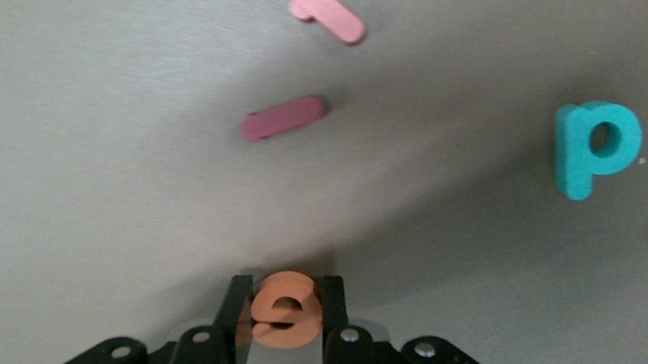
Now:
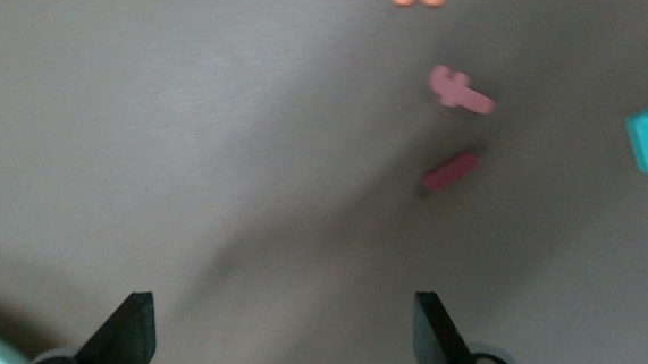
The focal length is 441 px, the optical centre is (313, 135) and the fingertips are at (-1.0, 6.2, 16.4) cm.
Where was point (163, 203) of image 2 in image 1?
out of view
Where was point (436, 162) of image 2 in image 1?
[270, 103]
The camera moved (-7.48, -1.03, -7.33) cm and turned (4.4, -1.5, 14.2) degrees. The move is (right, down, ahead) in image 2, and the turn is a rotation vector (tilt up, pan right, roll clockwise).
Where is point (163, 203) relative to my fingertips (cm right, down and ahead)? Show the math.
In image 1: out of view, so can't triangulate
Estimated depth ~ 22.7 cm
Right of the camera = (x - centre x) * depth / focal length = (163 - 313) * 22.7 / 441 = -7.7 cm
Down from the camera = (y - centre y) * depth / focal length = (203 - 135) * 22.7 / 441 = 3.5 cm
Offset = (right, down, depth) - fingertips = (-7.7, 3.5, 22.7) - (-1.0, 6.2, 16.4) = (-6.7, -2.7, 6.3) cm
If I closed now, would that point be between the fingertips? no
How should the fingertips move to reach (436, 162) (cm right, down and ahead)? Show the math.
In image 1: (270, 103)
Lens distortion: small
With the camera's turn undone = (270, 103) rotated by (-4.4, 1.5, -14.2) degrees = (279, 147)
Disparity in x = 279 - 436 = -157 px
Pixels from centre = 279 - 313 = -34 px
Depth = (focal length * move right - pixels from centre * move ahead) / disparity = (441 * (-7.48) - (-34) * (-7.33)) / (-157) = (-3298.68 - 249.22) / (-157) = -3547.9 / (-157) = 22.6 cm
Right of the camera = (x - centre x) * depth / focal length = (436 - 313) * 22.6 / 441 = 6.3 cm
Down from the camera = (y - centre y) * depth / focal length = (162 - 135) * 22.6 / 441 = 1.4 cm
Offset = (right, down, depth) - fingertips = (6.3, 1.4, 22.6) - (-1.0, 6.2, 16.4) = (7.3, -4.8, 6.2) cm
If I closed now, would that point be between the fingertips? no
